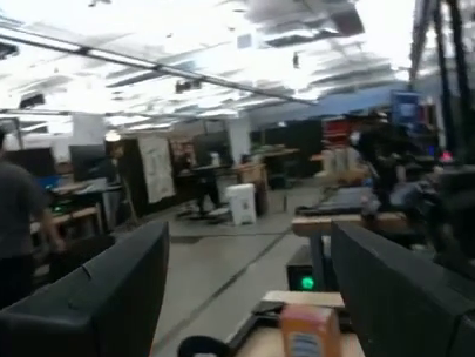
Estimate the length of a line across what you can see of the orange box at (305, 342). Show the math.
Real size ≈ 7.7 cm
Opposite edges: (284, 344), (339, 340)
Size in pixels = √((339 − 284)² + (344 − 340)²) = 55 px
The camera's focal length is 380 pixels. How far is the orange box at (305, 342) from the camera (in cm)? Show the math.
Distance from the camera = focal length × real size ÷ size in pixels = 380 × 7.7 ÷ 55 = 53.2 cm
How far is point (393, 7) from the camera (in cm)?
521.3
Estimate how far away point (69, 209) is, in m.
3.77
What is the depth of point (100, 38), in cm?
477.4
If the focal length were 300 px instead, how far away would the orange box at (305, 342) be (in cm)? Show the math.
Distance from the camera = focal length × real size ÷ size in pixels = 300 × 7.7 ÷ 55 = 42.0 cm
